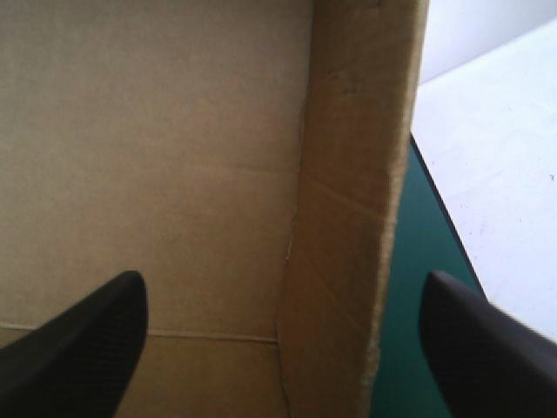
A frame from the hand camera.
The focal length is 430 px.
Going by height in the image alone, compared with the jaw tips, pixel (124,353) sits lower.
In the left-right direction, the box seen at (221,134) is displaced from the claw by 1.1 inches left.
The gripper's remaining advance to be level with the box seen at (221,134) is 3.5 inches.
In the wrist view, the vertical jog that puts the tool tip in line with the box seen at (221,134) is 1.1 inches up.
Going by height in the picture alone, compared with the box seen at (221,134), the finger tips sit lower.
